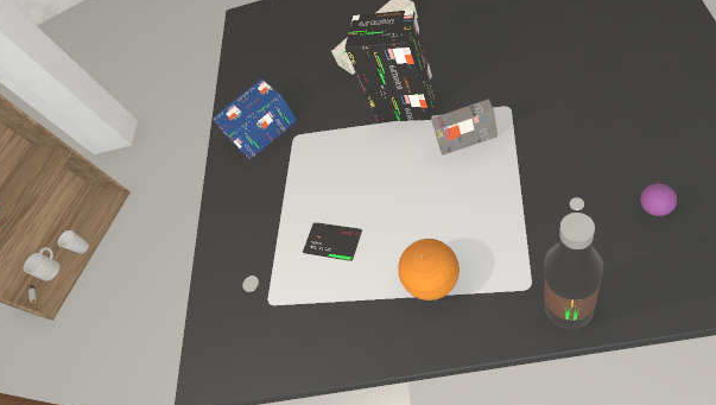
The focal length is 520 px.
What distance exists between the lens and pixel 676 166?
0.695 m

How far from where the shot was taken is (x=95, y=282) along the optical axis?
6.570 ft

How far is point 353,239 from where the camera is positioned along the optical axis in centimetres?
79.9

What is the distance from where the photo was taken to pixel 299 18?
110.7 cm

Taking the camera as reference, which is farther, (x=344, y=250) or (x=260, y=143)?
(x=260, y=143)

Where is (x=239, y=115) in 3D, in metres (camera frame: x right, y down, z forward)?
(-0.204, -0.151, 0.907)

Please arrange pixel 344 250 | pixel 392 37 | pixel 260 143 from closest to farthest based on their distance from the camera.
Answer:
pixel 392 37 < pixel 344 250 < pixel 260 143

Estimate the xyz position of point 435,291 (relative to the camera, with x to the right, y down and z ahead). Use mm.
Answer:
(100, 114, 663)

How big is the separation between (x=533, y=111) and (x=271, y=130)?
17.91 inches

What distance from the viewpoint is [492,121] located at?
30.48 inches

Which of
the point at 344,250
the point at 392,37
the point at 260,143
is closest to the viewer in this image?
the point at 392,37

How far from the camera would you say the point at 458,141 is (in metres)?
0.802

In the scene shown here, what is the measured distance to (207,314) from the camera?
816 millimetres

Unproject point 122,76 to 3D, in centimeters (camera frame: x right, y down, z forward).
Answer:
(-114.7, -61.9, 260.2)

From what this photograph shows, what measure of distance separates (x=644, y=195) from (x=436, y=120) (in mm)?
307

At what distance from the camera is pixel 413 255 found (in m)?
0.672

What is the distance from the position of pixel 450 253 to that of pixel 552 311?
144 millimetres

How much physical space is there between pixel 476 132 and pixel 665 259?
0.315 m

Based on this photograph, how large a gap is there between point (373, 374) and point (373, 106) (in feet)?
1.392

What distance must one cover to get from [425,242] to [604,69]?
43.1 centimetres

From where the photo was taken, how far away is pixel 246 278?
82.3 centimetres
